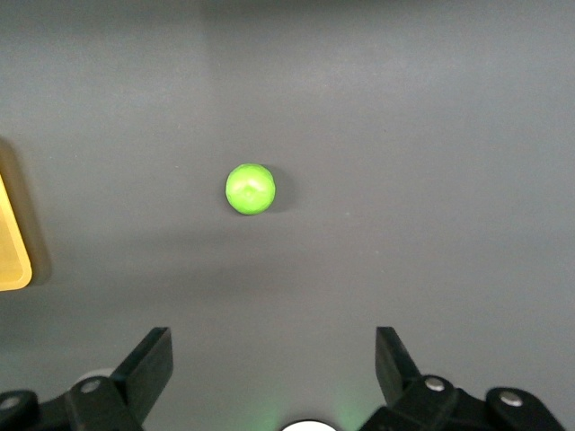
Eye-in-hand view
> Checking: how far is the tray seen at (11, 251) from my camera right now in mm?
about 594 mm
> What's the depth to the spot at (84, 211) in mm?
about 586 mm
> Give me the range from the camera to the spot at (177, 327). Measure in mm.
about 645 mm
